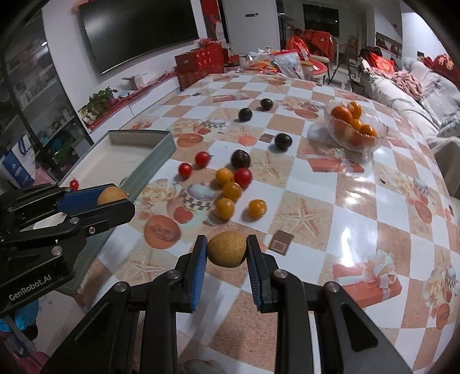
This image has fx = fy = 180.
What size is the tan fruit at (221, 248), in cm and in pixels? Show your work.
True size ≈ 2.5 cm
Edges: (207, 247), (245, 250)
Apparent size = √((245 - 207)² + (250 - 247)²) = 38 px
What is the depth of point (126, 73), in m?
1.497
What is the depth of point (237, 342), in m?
0.113
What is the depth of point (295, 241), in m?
0.166
